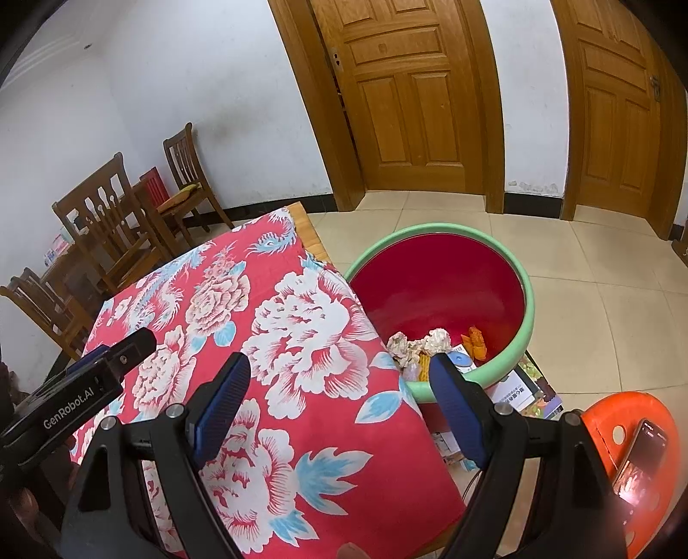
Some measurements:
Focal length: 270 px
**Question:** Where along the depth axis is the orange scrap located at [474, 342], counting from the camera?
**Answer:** 40.8 cm

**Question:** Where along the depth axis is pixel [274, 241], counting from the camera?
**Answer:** 41.2 cm

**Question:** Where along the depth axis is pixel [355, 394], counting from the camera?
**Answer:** 19.4 cm

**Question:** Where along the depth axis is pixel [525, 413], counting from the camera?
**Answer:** 33.1 cm

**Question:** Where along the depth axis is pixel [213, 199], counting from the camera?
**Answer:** 175.6 cm

